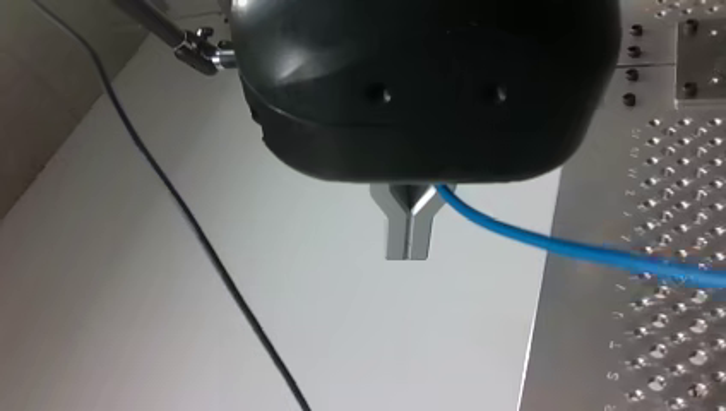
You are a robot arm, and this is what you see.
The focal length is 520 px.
Relative to the camera, pixel (358, 336) sits at a depth of 1.25 m.
Relative to the camera, pixel (107, 285) sits at a depth of 1.60 m.
Relative to the camera, pixel (96, 170) sits at a depth of 2.00 m.
Relative to the camera, pixel (642, 346) sits at a depth of 0.31 m.
Relative to the camera, pixel (52, 204) sits at a depth of 1.98 m.
Relative to the camera, pixel (685, 221) sits at a depth of 0.35 m.
Pixel (232, 382) is at a depth of 1.23 m.
